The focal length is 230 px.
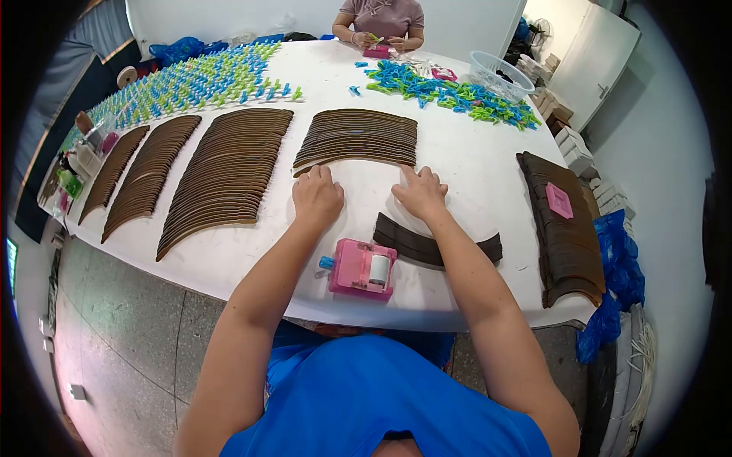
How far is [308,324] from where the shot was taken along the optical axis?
101.1cm

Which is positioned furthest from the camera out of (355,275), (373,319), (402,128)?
(402,128)

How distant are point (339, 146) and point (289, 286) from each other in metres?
0.368

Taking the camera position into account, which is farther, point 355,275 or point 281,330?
point 281,330

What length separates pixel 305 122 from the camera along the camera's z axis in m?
0.592

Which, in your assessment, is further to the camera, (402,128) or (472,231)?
(402,128)

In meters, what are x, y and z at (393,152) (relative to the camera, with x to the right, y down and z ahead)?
(0.072, -0.200, 0.568)

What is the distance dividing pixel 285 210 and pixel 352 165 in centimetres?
19.4

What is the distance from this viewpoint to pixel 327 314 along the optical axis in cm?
45.9

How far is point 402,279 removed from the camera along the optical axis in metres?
0.448

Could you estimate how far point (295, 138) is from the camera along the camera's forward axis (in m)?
0.570

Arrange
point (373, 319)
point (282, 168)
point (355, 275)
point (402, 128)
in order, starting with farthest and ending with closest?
1. point (402, 128)
2. point (282, 168)
3. point (373, 319)
4. point (355, 275)

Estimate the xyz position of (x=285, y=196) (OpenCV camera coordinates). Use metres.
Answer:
(-0.176, -0.077, 0.495)

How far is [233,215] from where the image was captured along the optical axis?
459 mm

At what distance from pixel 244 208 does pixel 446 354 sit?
63.6 cm

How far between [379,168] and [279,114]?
1.143 ft

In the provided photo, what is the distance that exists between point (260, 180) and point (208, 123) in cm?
35.5

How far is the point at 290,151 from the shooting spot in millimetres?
543

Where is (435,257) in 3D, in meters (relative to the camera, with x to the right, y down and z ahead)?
(0.146, 0.054, 0.465)

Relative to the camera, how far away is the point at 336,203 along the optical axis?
0.461m

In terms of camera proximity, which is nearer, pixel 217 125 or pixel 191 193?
pixel 191 193

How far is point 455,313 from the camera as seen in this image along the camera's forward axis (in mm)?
439

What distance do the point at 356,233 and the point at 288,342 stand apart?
14.39 inches
